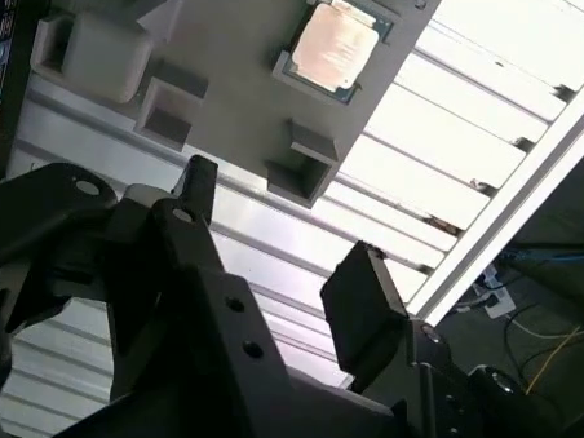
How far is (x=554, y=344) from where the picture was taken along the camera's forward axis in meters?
1.54

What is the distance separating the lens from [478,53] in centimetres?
34.7

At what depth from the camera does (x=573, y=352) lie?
155.6 centimetres

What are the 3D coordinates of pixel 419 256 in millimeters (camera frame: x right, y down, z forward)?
(102, 31, 421)

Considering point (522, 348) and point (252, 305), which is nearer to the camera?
point (252, 305)

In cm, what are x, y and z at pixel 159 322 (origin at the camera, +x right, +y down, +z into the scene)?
(-2.4, 1.9, 9.2)

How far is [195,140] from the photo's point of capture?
1.180 feet

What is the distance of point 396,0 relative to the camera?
0.32 m

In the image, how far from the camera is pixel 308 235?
40.7 centimetres

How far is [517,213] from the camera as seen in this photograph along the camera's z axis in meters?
0.40

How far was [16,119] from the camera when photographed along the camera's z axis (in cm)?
33.3

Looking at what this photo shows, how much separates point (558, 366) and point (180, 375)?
5.793ft

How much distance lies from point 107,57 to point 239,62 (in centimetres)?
14.9

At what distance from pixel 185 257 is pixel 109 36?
13.4cm

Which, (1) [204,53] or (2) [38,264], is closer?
(2) [38,264]

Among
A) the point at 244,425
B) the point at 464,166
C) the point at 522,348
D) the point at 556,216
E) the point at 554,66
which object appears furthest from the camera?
the point at 522,348

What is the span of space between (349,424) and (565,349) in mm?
1706

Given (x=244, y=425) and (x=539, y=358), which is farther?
(x=539, y=358)

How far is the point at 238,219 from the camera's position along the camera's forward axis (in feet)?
1.30

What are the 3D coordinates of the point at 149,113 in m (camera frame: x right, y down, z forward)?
(-0.089, -0.066, 0.315)

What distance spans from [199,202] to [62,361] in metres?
0.42

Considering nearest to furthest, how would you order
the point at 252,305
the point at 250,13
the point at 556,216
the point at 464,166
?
the point at 252,305
the point at 250,13
the point at 464,166
the point at 556,216

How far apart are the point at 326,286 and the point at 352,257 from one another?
0.040 feet
